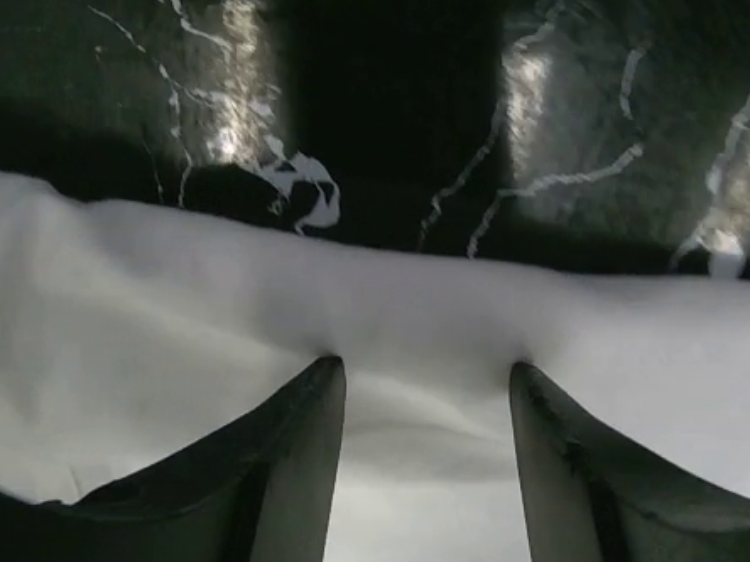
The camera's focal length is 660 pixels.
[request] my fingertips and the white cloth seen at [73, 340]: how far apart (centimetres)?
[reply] 7.9
